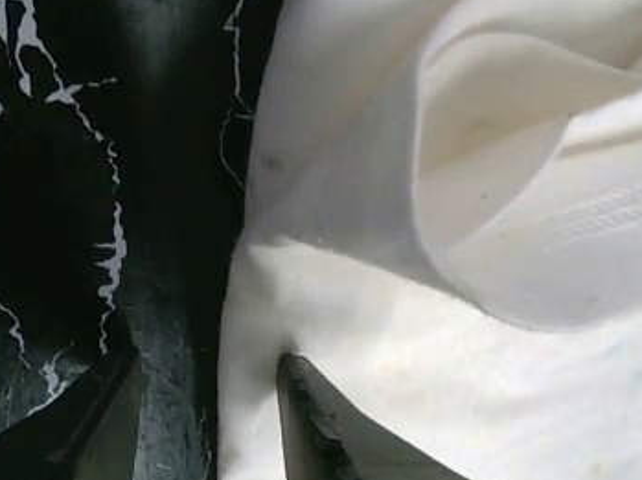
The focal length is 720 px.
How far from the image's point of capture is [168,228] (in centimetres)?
13.6

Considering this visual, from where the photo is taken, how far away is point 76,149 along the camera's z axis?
0.120 metres

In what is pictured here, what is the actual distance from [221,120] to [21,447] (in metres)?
0.069

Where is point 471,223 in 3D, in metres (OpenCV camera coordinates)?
(0.026, -0.003, 0.133)

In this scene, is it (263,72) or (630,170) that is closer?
(263,72)

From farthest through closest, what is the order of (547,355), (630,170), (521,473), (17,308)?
1. (521,473)
2. (547,355)
3. (630,170)
4. (17,308)

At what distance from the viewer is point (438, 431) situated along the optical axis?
189mm

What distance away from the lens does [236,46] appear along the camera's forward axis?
4.96 inches

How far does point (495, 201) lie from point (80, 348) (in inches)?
3.32

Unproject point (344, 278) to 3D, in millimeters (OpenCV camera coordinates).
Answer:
(4, 8, 147)

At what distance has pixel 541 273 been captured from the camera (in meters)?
0.146

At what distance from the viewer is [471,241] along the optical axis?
5.48 inches

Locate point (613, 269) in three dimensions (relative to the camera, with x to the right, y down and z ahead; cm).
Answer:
(5.8, 0.6, 15.2)

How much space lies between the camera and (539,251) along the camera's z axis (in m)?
0.147

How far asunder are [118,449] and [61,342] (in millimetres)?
32

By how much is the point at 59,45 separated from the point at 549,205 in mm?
96

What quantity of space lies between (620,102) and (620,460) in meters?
0.157

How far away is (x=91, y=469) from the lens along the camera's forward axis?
8.9 centimetres

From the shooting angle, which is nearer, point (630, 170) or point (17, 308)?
point (17, 308)

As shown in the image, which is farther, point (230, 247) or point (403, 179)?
point (230, 247)

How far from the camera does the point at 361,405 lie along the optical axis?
17.0 cm

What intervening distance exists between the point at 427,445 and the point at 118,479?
98mm

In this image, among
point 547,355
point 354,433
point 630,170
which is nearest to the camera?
point 354,433
